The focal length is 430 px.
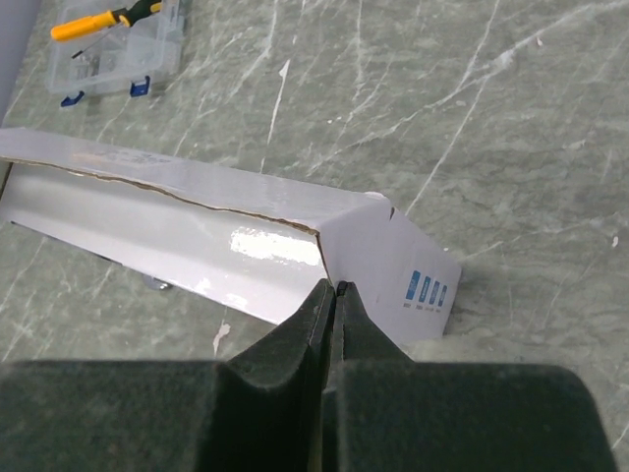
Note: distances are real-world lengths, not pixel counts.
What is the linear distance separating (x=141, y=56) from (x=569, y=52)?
18.77 inches

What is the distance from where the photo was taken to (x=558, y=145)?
33.6 cm

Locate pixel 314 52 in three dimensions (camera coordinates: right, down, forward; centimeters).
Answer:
(0.1, -20.0, 46.5)

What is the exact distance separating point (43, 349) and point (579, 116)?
65.4 centimetres

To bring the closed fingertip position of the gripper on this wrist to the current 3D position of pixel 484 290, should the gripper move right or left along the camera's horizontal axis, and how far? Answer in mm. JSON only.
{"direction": "right", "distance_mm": 133}

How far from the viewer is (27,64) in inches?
28.06

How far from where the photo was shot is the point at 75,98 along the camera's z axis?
1.954ft

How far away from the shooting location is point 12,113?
703 millimetres

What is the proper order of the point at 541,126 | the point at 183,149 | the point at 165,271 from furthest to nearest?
the point at 183,149
the point at 541,126
the point at 165,271

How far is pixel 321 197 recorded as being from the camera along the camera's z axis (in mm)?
177

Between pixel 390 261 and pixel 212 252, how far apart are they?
0.083 meters

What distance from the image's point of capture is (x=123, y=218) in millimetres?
236

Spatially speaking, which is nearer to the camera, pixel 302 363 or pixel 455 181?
pixel 302 363

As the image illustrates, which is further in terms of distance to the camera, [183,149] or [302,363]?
[183,149]

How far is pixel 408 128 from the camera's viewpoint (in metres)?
0.400

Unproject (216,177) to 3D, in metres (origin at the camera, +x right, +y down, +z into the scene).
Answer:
(-0.046, -0.028, 0.208)

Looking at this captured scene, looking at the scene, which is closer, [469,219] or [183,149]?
[469,219]

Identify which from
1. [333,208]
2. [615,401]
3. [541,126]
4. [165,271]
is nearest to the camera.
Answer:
[333,208]

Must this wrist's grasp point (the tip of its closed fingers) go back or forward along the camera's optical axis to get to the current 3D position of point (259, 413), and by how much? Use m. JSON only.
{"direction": "back", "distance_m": 0.103}

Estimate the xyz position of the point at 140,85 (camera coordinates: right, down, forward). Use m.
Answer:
(-0.215, -0.187, 0.546)

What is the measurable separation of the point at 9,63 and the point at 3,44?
2.8 cm

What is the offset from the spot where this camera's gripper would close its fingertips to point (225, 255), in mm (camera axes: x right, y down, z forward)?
(-49, -9, 53)

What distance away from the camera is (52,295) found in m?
0.580

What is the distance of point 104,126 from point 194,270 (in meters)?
0.478

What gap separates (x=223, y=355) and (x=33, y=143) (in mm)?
260

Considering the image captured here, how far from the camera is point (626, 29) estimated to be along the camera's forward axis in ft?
1.077

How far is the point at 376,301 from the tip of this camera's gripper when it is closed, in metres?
0.048
